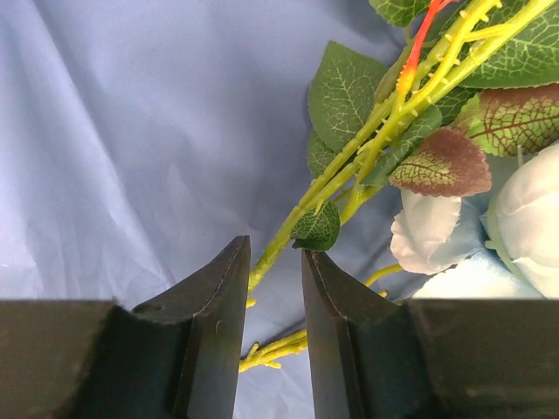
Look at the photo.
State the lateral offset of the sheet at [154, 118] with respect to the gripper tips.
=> Roughly 2.1 in left for the sheet at [154, 118].
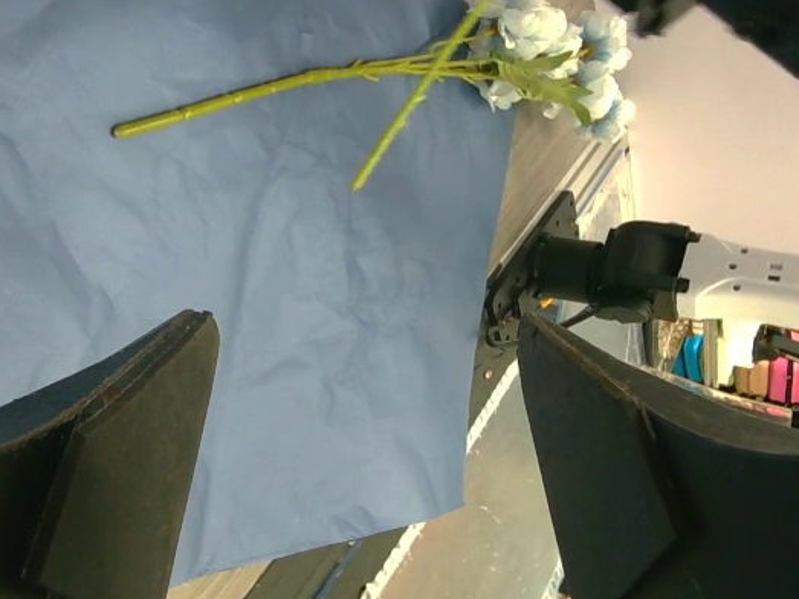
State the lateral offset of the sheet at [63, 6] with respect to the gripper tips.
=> Roughly 4.9 in left for the sheet at [63, 6].
